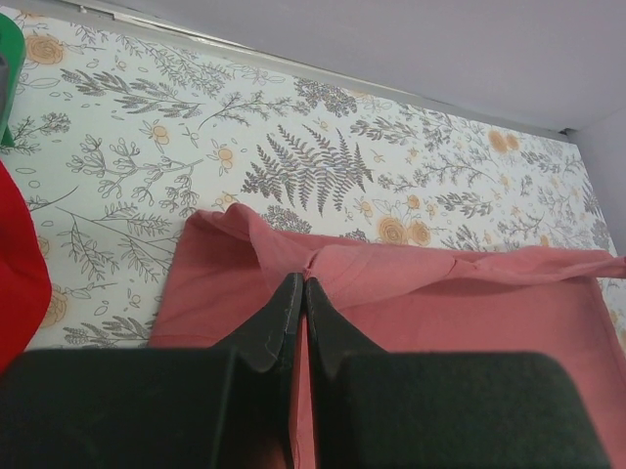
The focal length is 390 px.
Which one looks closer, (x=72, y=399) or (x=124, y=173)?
(x=72, y=399)

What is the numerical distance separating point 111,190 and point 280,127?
17.2 centimetres

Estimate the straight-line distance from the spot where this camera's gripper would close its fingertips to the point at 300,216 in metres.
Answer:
0.218

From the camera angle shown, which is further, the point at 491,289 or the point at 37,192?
the point at 491,289

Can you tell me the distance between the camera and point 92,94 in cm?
30.5

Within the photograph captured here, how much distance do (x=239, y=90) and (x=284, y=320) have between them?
0.330m

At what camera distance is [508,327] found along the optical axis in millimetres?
424

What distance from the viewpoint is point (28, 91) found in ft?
0.927

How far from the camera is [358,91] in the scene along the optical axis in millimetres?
465

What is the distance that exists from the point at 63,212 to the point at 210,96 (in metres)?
0.167

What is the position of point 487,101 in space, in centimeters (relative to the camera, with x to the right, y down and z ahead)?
(28.1, -21.1, 58.6)

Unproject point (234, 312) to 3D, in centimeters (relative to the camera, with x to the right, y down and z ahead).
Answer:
(-5.5, 5.7, 29.7)

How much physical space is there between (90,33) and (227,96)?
0.122m

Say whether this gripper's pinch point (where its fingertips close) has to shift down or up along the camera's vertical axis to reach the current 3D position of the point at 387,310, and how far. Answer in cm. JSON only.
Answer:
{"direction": "down", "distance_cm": 4.9}

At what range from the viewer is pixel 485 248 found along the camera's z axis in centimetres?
48.2

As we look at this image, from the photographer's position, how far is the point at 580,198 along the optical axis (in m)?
0.649

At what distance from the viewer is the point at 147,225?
0.964ft

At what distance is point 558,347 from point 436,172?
25.7 cm

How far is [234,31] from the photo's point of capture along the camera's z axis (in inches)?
15.77

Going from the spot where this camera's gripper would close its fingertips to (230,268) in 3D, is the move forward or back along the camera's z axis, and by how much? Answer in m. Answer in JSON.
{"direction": "forward", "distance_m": 0.157}

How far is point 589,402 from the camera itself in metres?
0.459

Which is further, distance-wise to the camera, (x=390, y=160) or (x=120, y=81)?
(x=390, y=160)

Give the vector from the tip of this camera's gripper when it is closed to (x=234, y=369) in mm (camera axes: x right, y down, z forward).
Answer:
(-5, -6, -116)

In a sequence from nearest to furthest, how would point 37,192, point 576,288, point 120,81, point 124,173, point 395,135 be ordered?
point 37,192
point 124,173
point 120,81
point 395,135
point 576,288

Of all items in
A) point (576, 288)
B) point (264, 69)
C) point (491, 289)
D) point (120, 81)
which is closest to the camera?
point (120, 81)

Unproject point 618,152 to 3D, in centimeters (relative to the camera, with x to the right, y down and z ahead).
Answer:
(56.4, -15.3, 68.2)

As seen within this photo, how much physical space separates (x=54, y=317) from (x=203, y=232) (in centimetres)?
11.7
